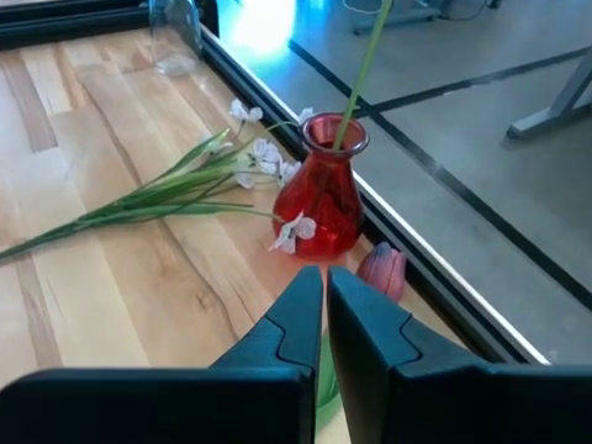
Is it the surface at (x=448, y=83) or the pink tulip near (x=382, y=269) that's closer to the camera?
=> pink tulip near (x=382, y=269)
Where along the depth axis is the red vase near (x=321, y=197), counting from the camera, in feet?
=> 0.9
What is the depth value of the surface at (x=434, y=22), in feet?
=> 9.0
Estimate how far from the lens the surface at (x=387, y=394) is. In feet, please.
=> 0.2
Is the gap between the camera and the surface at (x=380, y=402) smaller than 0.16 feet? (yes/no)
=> No
